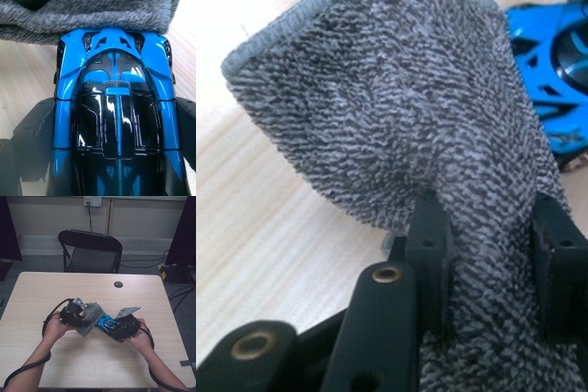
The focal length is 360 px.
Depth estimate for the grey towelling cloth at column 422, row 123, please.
9.5 cm
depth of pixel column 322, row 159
11.2 cm
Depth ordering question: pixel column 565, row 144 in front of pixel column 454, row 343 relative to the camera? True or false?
false
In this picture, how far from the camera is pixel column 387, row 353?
5.3 cm
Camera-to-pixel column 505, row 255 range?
8.3 cm
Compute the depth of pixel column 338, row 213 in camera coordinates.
18.7 cm
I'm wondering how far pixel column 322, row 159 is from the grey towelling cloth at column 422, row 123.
3.4 cm
